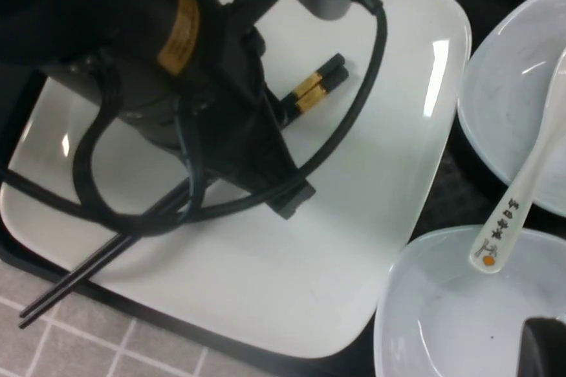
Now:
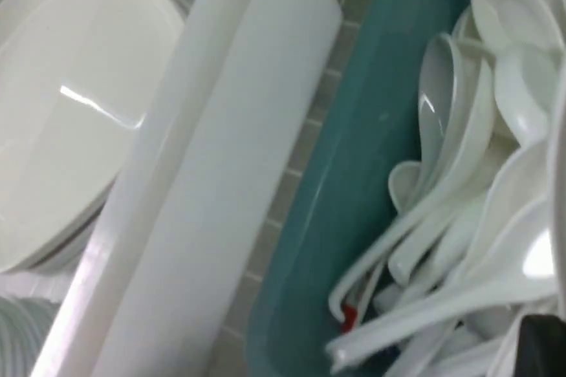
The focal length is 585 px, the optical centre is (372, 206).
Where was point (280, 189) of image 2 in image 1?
out of view
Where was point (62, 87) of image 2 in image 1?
out of view
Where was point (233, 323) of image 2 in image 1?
out of view
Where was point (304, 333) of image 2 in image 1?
out of view
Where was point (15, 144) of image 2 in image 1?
out of view
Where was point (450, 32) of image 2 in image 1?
out of view
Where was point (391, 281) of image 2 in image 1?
out of view
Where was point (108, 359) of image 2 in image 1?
out of view
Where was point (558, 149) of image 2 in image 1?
moved
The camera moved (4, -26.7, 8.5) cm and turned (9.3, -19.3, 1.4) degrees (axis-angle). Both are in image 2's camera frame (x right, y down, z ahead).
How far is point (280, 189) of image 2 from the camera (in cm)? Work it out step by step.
Match in image 1: out of view, so can't triangulate
Estimated depth ≈ 41.4 cm
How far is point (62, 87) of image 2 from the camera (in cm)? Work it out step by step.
Match in image 1: out of view, so can't triangulate
Estimated depth ≈ 47.6 cm
